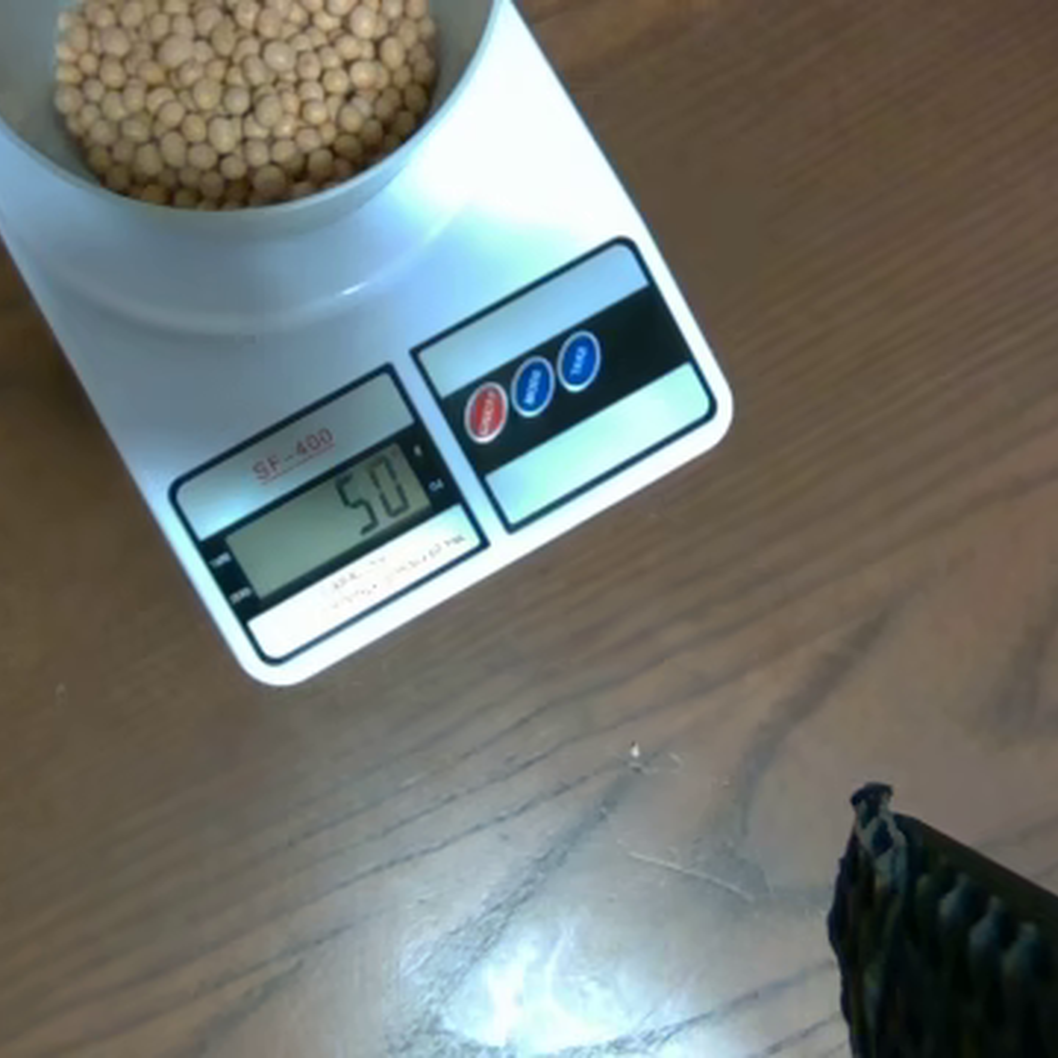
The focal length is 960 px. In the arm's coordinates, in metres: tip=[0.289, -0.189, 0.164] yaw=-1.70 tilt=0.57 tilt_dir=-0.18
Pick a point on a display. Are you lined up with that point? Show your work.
Display: at (371, 495)
Where the gripper would land: (365, 720)
Gap right in the image ≈ 0.001 m
Gap up in the image ≈ 0.060 m
Image right, in the arm's axes = (cos(yaw), sin(yaw)) = (cos(-1.70), sin(-1.70)) = (-0.129, -0.992)
Image up, in the arm's axes = (-sin(yaw), cos(yaw)) = (0.992, -0.129)
Move = gap right × image right + gap up × image up = 0.001 × (-0.129, -0.992) + 0.060 × (0.992, -0.129) = (0.059, -0.009) m
New position = tip + move = (0.289, -0.189) + (0.059, -0.009) = (0.348, -0.198) m
Distance to move = √(0.059² + (-0.009)²) = 0.060 m
Lined up (within 0.02 m)? 0.060 ≥ 0.02, so no
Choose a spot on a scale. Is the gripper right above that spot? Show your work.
Scale: at (398, 368)
Where the gripper would land: (365, 720)
Gap right in the image ≈ 0.007 m
Gap up in the image ≈ 0.093 m
Image right, in the arm's axes = (cos(yaw), sin(yaw)) = (cos(-1.70), sin(-1.70)) = (-0.129, -0.992)
Image up, in the arm's axes = (-sin(yaw), cos(yaw)) = (0.992, -0.129)
Move = gap right × image right + gap up × image up = 0.007 × (-0.129, -0.992) + 0.093 × (0.992, -0.129) = (0.091, -0.019) m
New position = tip + move = (0.289, -0.189) + (0.091, -0.019) = (0.380, -0.208) m
Distance to move = √(0.091² + (-0.019)²) = 0.093 m
Lined up (within 0.02 m)? 0.093 ≥ 0.02, so no
